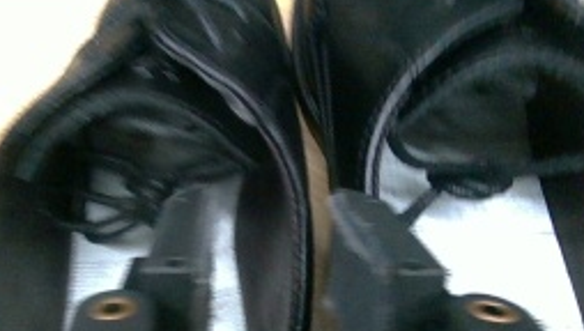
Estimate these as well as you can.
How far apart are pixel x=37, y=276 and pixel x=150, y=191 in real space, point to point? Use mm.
From pixel x=37, y=276 to pixel x=150, y=191 it is 50 millimetres.

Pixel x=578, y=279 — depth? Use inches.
From the lens, pixel x=578, y=279 is about 7.7 inches away.

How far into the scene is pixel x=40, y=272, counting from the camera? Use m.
The distance from the camera to pixel x=40, y=272 is 0.159 metres.

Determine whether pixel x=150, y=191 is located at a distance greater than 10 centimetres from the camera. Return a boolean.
True

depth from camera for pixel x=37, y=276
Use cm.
The estimated depth of pixel x=37, y=276 from the camera is 15.8 centimetres.

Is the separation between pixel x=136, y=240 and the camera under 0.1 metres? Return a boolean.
False

